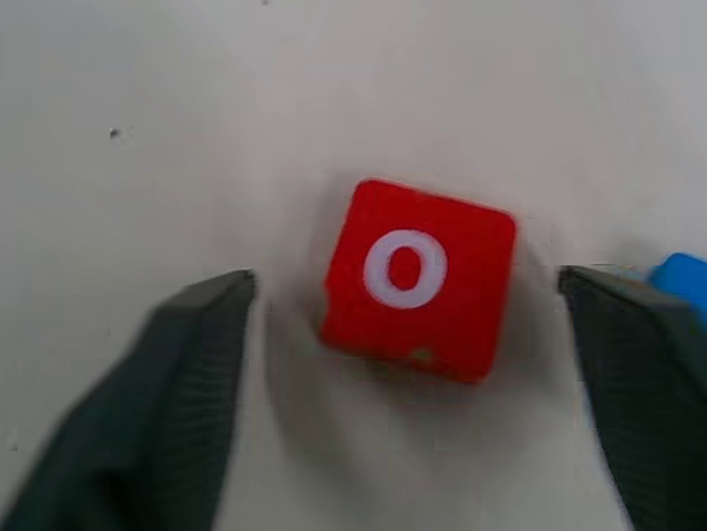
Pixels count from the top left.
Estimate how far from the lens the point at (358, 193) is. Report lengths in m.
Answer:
0.104 m
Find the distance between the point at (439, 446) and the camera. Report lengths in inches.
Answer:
4.0 in
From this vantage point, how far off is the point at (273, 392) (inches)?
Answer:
4.1 in
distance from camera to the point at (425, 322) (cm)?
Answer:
9.7 cm
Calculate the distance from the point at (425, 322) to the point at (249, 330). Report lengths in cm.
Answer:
3.4 cm
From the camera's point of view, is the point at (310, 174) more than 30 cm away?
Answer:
nope
